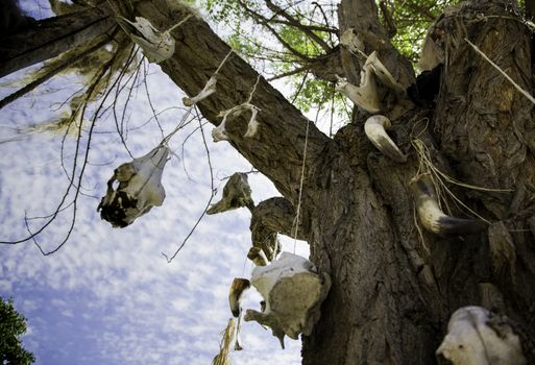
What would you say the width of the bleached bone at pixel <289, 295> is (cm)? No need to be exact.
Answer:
19 cm
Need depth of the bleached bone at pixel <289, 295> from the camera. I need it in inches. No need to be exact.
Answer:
68 in
